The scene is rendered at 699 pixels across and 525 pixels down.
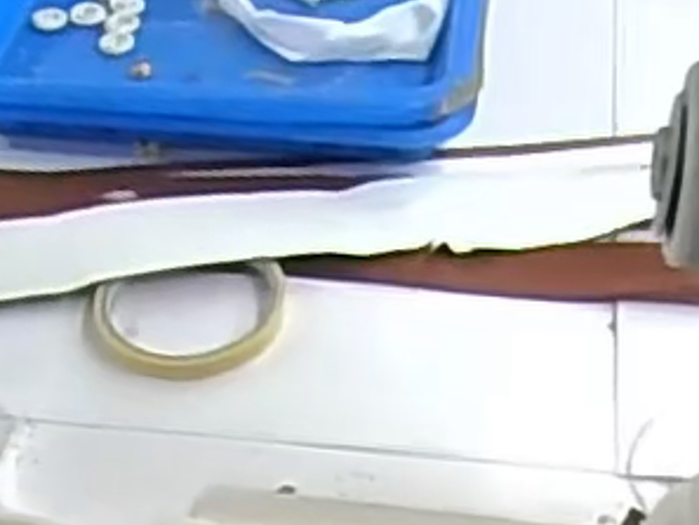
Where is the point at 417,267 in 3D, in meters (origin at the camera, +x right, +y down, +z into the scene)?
(0.032, 0.002, 0.638)

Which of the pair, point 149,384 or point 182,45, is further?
point 182,45

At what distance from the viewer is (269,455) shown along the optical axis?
56.4 centimetres

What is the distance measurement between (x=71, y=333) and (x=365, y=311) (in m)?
0.134

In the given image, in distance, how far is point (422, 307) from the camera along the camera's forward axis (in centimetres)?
62.3

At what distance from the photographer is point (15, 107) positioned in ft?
2.329

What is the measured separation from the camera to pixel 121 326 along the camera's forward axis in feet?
2.014

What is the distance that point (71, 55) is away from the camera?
741 mm

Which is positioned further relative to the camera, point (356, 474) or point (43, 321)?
point (43, 321)

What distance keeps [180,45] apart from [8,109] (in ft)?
0.325

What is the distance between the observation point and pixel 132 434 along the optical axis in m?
0.569

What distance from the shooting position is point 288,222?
65.3cm

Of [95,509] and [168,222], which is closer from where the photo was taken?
[95,509]

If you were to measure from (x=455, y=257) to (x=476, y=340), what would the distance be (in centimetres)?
5.0

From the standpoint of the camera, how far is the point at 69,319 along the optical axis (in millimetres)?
620

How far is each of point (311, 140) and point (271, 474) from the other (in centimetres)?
20.2

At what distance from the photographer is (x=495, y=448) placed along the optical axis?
56.7cm

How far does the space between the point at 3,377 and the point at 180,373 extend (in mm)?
77

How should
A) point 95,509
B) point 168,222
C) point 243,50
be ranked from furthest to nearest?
point 243,50 > point 168,222 > point 95,509

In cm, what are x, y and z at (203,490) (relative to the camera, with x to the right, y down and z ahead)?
(-5.9, 9.3, 54.4)

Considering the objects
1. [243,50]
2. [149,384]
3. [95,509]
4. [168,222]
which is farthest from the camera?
[243,50]

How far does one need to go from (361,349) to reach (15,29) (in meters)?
0.291

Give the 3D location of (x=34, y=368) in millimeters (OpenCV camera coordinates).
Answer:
(-139, 47, 594)
